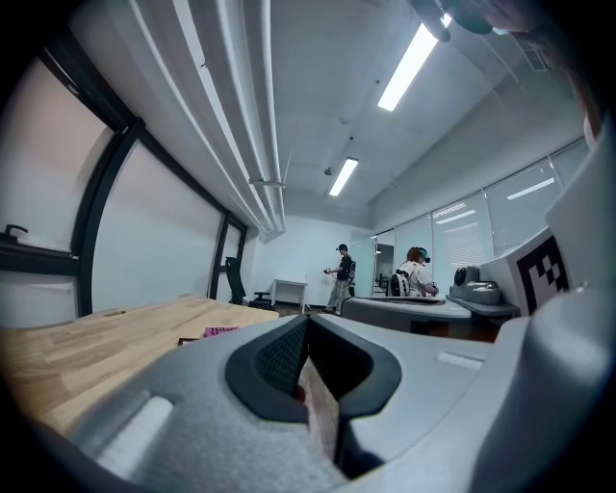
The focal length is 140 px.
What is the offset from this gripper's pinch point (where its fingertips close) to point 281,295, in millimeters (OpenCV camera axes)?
(-706, 1297, 3598)

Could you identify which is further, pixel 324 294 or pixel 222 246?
pixel 324 294

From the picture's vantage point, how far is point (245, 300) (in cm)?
182.0

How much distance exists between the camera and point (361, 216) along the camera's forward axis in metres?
4.477

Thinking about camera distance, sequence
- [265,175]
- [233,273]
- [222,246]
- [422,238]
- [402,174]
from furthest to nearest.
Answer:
[402,174] > [422,238] > [222,246] > [233,273] > [265,175]

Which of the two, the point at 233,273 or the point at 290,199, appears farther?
the point at 290,199

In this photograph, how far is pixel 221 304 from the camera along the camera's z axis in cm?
94.5

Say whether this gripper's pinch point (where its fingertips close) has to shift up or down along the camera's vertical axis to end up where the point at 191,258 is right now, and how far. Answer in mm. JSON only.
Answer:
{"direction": "down", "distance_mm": 110}

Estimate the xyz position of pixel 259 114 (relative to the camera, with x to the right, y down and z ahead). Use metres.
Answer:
(-0.309, -0.836, 0.717)

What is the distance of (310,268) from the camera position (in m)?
3.932

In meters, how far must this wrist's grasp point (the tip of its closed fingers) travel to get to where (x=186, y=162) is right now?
1.530

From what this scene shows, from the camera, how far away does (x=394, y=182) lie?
3.258m

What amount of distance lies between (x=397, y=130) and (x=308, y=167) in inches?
76.57

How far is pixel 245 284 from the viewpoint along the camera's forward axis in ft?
9.149

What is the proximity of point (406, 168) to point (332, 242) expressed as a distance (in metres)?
2.684

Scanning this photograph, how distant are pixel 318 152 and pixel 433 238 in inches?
110.67

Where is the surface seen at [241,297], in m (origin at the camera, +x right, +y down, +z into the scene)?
(-0.908, 0.718, 1.815)

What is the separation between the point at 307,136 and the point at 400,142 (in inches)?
67.55

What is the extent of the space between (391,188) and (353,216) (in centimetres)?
139.7

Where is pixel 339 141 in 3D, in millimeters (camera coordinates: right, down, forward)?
(575, -1891, 2291)

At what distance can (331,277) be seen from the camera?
3967mm

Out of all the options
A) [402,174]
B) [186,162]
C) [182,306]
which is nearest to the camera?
[182,306]

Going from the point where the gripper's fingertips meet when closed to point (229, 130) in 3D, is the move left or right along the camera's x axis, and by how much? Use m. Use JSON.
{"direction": "left", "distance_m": 0.626}

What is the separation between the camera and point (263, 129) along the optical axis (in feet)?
2.786

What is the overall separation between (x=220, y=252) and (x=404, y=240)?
12.208ft

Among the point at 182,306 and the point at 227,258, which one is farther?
the point at 227,258

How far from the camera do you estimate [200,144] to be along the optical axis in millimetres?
838
